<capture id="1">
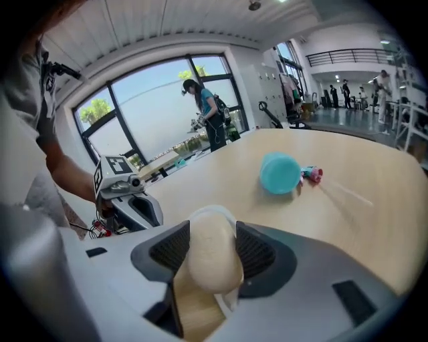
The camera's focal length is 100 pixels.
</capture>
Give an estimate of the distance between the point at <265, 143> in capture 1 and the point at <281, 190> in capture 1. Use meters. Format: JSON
{"result_m": 0.36}

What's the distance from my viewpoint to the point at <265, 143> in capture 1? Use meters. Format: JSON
{"result_m": 0.47}

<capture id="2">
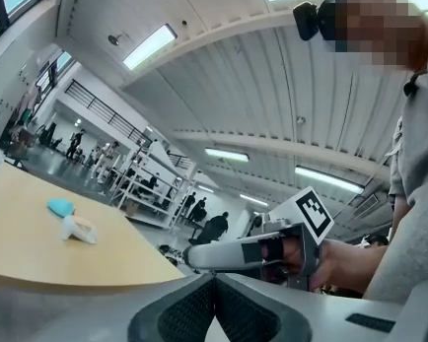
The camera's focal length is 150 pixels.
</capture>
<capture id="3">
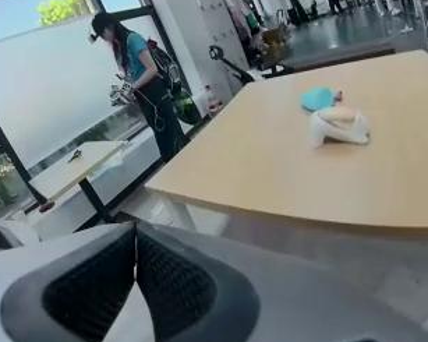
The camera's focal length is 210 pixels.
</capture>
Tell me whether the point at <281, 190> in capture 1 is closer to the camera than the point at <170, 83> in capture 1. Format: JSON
{"result": true}

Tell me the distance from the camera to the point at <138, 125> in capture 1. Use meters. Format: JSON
{"result_m": 1.54}

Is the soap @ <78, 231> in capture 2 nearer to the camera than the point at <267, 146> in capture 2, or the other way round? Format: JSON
{"result": "soap @ <78, 231> in capture 2"}

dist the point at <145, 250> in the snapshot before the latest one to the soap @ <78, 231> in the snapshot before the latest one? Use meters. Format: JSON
{"result_m": 0.38}

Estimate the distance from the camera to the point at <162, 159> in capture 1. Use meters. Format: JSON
{"result_m": 1.30}

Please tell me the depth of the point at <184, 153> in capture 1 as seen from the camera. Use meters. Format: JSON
{"result_m": 2.14}

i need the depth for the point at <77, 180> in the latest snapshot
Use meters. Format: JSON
{"result_m": 1.05}

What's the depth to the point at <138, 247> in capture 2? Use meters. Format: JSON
{"result_m": 0.68}

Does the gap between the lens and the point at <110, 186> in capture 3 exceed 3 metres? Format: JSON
{"result": false}

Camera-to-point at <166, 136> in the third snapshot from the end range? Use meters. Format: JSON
{"result_m": 1.85}

